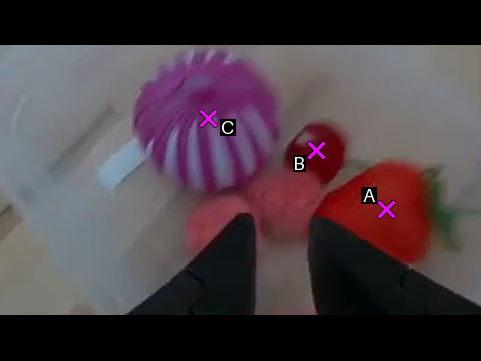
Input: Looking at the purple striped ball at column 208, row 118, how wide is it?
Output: From the image, the width of the purple striped ball at column 208, row 118 is estimated at 0.052 meters.
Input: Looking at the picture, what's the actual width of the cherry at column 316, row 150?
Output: The width across the cherry at column 316, row 150 works out to 0.022 meters.
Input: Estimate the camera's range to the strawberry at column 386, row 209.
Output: From the viewpoint of this photo, the strawberry at column 386, row 209 is 0.142 meters away.
